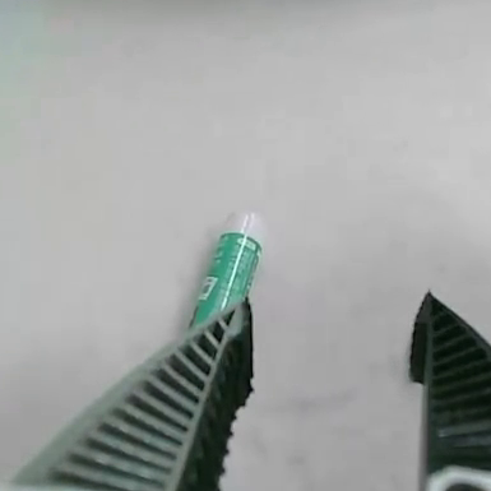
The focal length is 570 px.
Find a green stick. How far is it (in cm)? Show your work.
Position in the image: (228, 274)
Endpoints: (210, 265), (253, 280)
Size in pixels = sqrt((253 - 210)^2 + (280 - 265)^2) = 46 px
Real size: about 1.9 cm
Depth = focal length * real size / size in pixels = 570 * 1.9 / 46 = 23.5 cm
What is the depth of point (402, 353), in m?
0.231
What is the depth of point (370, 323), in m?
0.240
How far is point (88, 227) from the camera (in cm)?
27.4
